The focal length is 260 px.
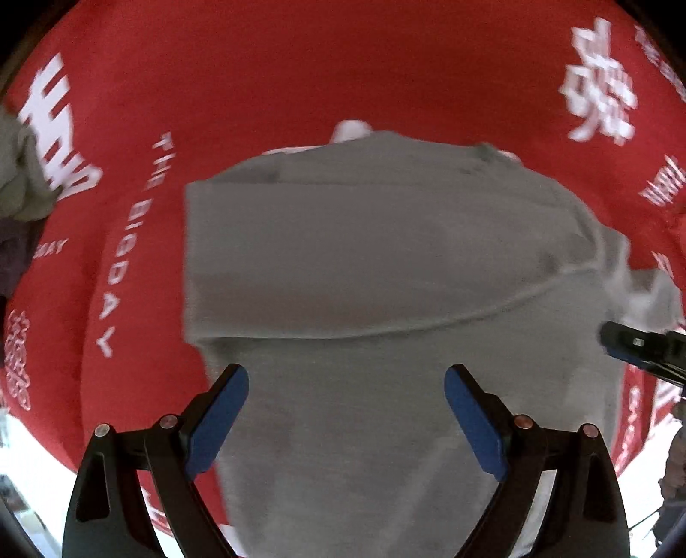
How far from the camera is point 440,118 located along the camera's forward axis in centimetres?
25.0

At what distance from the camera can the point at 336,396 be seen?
0.172 meters

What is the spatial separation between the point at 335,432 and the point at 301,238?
0.151 metres

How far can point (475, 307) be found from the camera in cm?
19.4

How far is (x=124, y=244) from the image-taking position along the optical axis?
0.774ft

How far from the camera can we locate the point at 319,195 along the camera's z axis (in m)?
0.226

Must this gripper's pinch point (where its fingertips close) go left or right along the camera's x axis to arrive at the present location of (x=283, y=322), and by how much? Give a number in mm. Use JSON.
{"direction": "left", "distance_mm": 44}

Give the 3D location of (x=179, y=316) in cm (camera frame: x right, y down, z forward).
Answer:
(-15.0, 2.3, 20.4)

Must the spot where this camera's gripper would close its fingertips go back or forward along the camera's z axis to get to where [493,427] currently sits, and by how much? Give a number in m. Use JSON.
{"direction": "back", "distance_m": 0.064}

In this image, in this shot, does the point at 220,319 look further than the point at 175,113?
No

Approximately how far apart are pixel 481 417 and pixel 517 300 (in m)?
0.165

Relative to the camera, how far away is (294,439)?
16.1 centimetres

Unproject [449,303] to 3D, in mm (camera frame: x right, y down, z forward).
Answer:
(83, 10, 195)

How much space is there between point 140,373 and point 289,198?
22.2 cm

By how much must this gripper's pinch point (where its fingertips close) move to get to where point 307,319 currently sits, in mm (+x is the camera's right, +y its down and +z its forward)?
(-27, -14, 56)

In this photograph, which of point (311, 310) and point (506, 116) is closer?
point (311, 310)

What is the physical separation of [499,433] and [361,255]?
164 millimetres

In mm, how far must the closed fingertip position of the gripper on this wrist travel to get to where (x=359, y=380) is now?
55

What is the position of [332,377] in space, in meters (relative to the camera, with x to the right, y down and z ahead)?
(-0.009, 0.061, 0.177)

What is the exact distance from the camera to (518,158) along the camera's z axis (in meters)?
0.265

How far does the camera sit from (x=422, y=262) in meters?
0.207

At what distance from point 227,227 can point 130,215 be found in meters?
0.195

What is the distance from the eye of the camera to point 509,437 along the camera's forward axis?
6.0 cm

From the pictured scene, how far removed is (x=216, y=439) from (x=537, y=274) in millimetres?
277

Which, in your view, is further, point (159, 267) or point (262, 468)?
point (159, 267)
